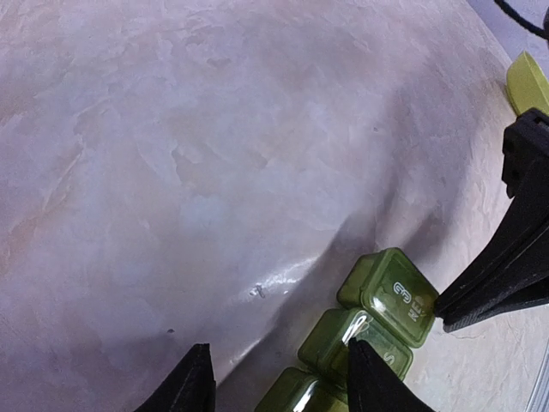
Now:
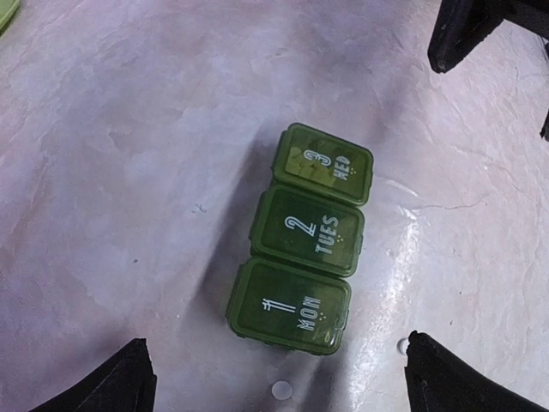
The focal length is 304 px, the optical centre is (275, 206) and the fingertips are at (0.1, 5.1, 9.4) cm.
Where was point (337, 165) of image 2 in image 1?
[414, 305]
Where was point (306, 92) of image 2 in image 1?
[390, 186]
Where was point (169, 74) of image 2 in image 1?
[262, 102]
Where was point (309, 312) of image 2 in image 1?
out of view
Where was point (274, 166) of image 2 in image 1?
[366, 288]
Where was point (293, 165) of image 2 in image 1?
[383, 294]
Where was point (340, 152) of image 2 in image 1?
[420, 291]
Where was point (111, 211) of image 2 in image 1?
[153, 260]
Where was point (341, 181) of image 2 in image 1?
[411, 322]
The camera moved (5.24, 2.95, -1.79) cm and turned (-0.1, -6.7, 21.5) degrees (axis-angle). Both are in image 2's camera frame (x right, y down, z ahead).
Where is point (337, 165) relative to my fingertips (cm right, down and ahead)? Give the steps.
Match in image 1: (414, 305)
Lens distortion: too large to triangulate
Depth: about 12.2 cm
Right of the camera = (x - centre x) * depth / focal length = (337 - 275) * 12.2 / 304 = 2.5 cm
Down from the camera = (y - centre y) * depth / focal length = (165 - 206) * 12.2 / 304 = -1.6 cm
From the fingertips = (right, down, depth) - fingertips = (2.5, -1.6, 12.2) - (0.1, 5.1, 9.4) = (2.4, -6.7, 2.8) cm
Between the fingers? no
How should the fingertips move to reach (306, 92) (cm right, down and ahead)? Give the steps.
Match in image 1: (390, 186)
Lens distortion: small
Corrected for the turn = (390, 186) rotated by (0.1, 6.7, -21.5) degrees = (415, 135)
Shift in x = 415 - 306 = 109 px
Pixels from centre = 415 - 275 = 140 px
Depth = (focal length * move right - pixels from centre * move ahead) / shift = (304 * 5.24 - 140 * (-1.79)) / 109 = (1592.96 - (-250.6)) / 109 = 1843.56 / 109 = 16.9 cm
Right of the camera: about 1.8 cm
Down from the camera: about -6.7 cm
From the fingertips = (right, down, depth) - fingertips = (1.8, -6.7, 16.9) - (0.1, 5.1, 9.4) = (1.7, -11.8, 7.5) cm
Between the fingers? no
